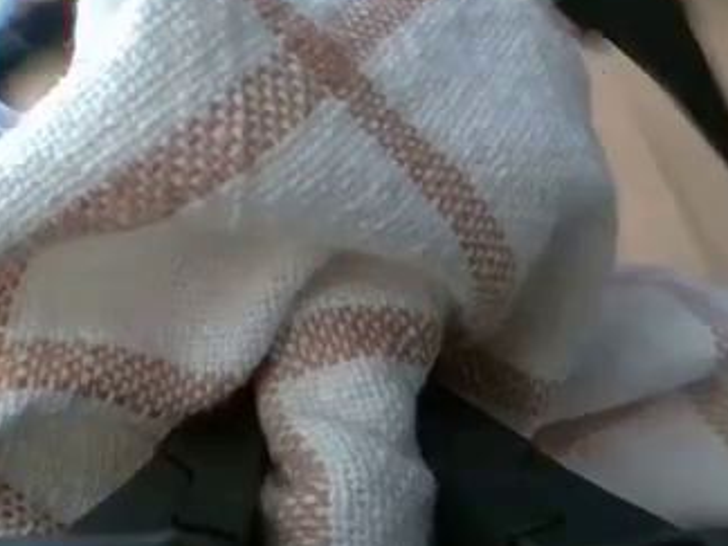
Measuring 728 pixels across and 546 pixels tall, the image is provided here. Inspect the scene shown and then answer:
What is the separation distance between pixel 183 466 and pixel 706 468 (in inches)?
2.83

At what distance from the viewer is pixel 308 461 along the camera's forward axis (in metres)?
0.07

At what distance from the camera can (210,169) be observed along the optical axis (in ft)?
0.26

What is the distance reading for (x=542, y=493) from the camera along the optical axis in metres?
0.07

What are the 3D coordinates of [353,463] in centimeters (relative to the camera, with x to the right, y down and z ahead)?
(-0.1, 1.9, 7.2)

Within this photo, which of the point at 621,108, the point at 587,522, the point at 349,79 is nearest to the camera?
the point at 587,522

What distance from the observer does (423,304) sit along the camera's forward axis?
89 mm

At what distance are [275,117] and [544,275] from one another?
0.04 meters

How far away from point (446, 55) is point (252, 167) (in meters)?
0.03

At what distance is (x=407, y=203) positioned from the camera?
0.273ft

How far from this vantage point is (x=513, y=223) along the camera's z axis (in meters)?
0.09

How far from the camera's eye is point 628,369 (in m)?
0.11

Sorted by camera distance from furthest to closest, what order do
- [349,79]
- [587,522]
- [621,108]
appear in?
[621,108], [349,79], [587,522]

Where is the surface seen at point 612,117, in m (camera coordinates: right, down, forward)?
(0.127, -0.081, 0.403)

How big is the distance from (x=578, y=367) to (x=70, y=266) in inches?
2.75

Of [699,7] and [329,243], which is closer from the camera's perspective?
[329,243]

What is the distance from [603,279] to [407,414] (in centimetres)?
4.0

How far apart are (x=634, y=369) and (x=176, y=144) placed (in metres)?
0.07

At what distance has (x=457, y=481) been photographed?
0.231 feet

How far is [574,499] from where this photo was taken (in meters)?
0.07

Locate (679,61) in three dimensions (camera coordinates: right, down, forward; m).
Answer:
(0.098, -0.067, 0.247)

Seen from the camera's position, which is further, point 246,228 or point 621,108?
point 621,108
